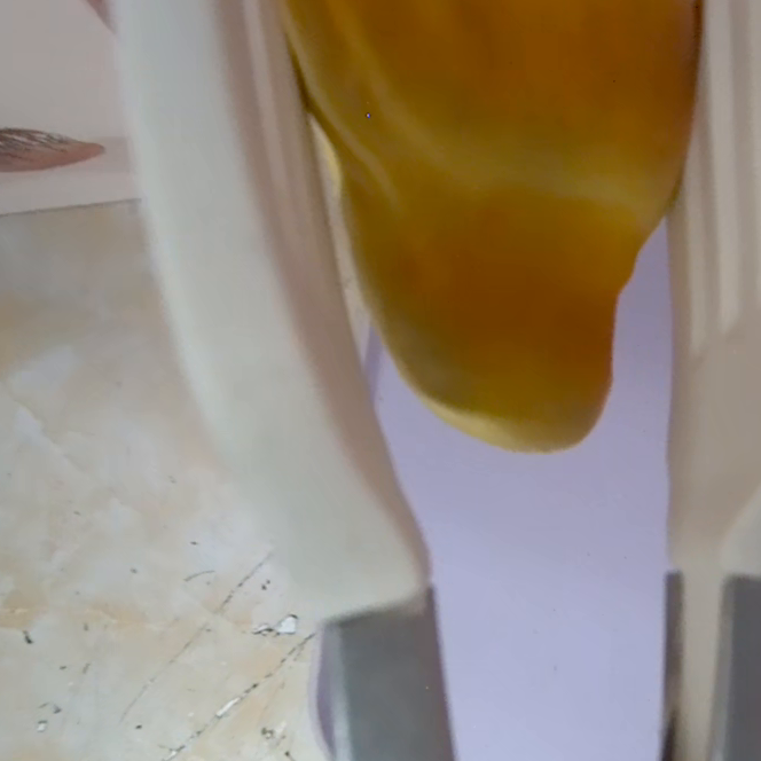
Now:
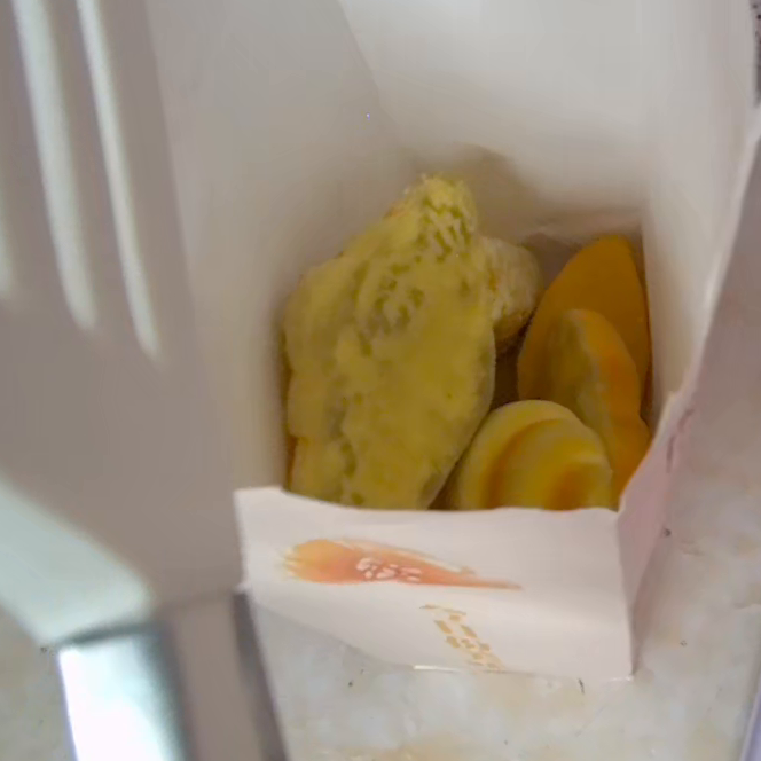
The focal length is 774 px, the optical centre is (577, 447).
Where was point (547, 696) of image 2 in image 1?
[131, 223]
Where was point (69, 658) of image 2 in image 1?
moved
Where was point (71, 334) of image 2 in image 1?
moved
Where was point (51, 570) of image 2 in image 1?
moved
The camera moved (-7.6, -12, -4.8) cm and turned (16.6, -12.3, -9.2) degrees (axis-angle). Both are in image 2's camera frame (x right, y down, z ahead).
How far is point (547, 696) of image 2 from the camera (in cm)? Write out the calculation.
Same point in image 1: (131, 223)
Lens distortion: small, but non-square pixels can throw off triangulation
Depth ≈ 36.8 cm
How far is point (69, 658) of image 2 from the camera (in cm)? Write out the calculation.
Same point in image 1: it moved, so can't triangulate
Depth ≈ 5.3 cm
